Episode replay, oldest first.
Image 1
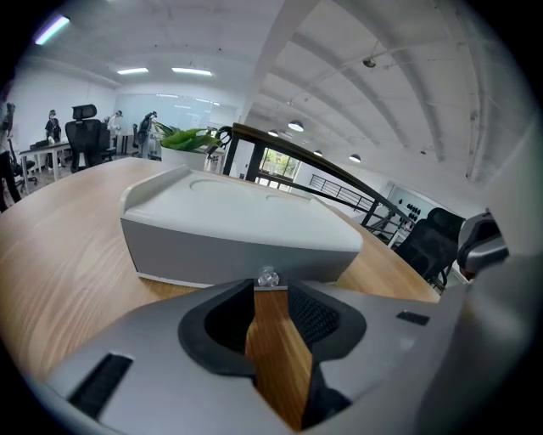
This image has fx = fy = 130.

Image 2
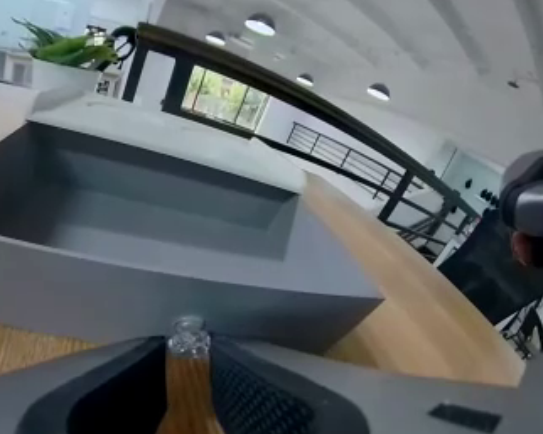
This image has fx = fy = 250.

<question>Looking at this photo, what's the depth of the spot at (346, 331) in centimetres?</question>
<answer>About 17.1 centimetres.</answer>
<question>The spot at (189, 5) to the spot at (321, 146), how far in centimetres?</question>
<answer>About 473.7 centimetres.</answer>
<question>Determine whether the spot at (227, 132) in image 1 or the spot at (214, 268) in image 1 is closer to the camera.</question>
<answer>The spot at (214, 268) in image 1.</answer>
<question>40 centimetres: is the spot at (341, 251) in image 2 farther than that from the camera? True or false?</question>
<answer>False.</answer>
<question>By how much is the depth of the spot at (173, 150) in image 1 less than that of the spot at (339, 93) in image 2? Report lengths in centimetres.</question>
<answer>630.1 centimetres.</answer>
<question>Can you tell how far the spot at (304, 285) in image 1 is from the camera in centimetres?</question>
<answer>About 8.2 centimetres.</answer>
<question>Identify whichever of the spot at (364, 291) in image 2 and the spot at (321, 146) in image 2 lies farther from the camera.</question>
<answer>The spot at (321, 146) in image 2.</answer>
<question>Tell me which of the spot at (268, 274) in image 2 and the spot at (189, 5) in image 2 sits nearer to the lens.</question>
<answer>The spot at (268, 274) in image 2.</answer>
